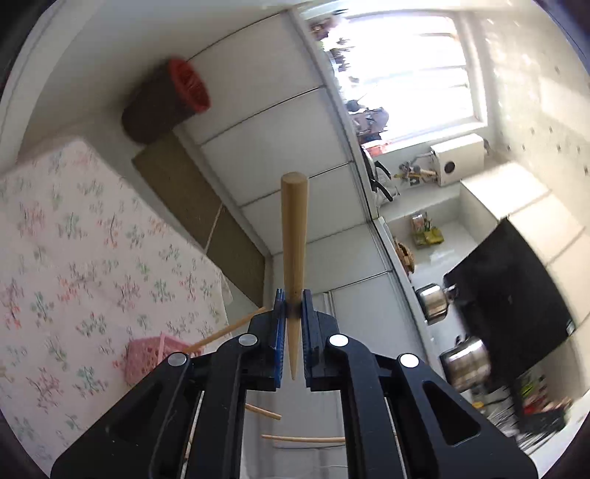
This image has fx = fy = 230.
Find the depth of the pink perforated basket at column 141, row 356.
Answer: About 22.4 cm
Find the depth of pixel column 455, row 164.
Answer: About 143.4 cm
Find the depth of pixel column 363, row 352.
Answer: About 6.8 cm
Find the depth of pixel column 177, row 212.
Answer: About 83.8 cm
